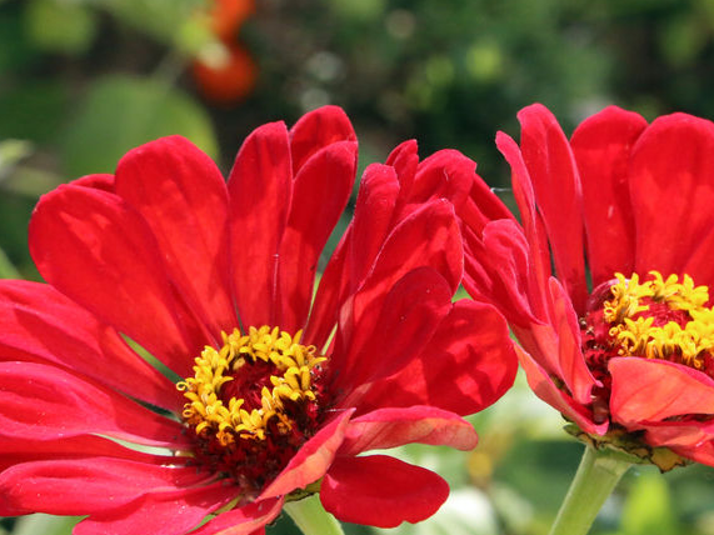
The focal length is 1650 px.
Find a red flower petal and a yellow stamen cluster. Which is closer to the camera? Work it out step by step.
Red flower petal: pixel (53, 404), depth ≈ 22.0 cm
Yellow stamen cluster: pixel (270, 398), depth ≈ 25.1 cm
Comparison: 22.0 < 25.1
Closer: red flower petal
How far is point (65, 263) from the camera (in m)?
0.237
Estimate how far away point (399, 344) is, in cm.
21.9
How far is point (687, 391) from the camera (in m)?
0.214
